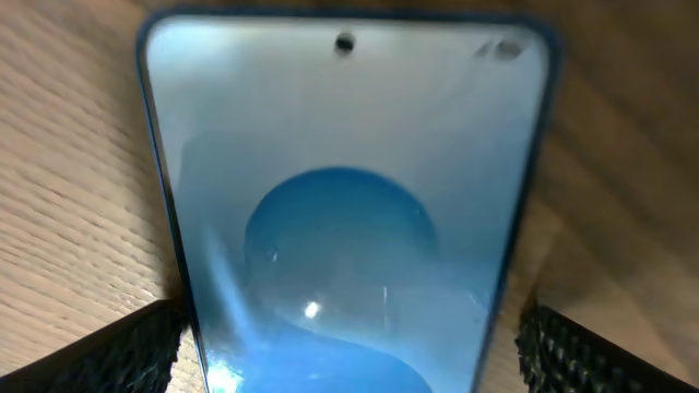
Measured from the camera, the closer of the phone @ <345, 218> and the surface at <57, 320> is the phone @ <345, 218>.
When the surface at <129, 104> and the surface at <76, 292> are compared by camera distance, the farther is the surface at <76, 292>.
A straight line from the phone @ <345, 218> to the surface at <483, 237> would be 0.031 m long.
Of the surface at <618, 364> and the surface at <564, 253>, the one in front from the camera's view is the surface at <618, 364>.
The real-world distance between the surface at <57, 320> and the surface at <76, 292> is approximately 0.013 m.
